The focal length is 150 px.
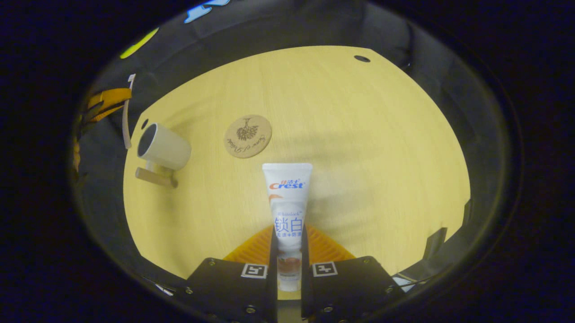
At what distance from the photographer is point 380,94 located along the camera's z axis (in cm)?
23.8

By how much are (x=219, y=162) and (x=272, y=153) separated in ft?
0.327

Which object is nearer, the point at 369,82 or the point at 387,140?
the point at 387,140

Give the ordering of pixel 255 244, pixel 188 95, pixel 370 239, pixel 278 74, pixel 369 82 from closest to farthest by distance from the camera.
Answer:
1. pixel 255 244
2. pixel 370 239
3. pixel 369 82
4. pixel 278 74
5. pixel 188 95

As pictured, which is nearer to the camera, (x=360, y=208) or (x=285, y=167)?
(x=285, y=167)

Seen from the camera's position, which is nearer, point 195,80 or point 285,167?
point 285,167

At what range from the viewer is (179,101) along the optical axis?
1.174 feet

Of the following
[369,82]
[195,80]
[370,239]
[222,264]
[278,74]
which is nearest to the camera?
[222,264]

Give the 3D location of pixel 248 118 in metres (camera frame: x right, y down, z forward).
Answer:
(-0.076, -0.104, 0.260)

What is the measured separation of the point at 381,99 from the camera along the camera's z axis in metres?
0.234

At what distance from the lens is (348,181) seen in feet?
0.666

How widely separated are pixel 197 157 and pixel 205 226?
157 millimetres

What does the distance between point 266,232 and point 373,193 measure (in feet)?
0.547

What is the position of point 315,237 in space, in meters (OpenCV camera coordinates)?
(0.026, 0.075, 0.116)

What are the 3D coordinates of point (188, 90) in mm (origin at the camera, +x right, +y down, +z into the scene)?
(-365, -312, 368)

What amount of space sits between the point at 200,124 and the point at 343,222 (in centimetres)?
37.1

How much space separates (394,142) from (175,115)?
1.884 ft

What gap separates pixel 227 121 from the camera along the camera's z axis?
270mm

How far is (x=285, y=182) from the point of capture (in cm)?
11.7

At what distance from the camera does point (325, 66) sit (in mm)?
292

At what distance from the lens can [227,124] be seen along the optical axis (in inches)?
10.51

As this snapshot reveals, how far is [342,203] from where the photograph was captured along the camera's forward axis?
0.195m

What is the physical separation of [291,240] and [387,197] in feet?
0.553
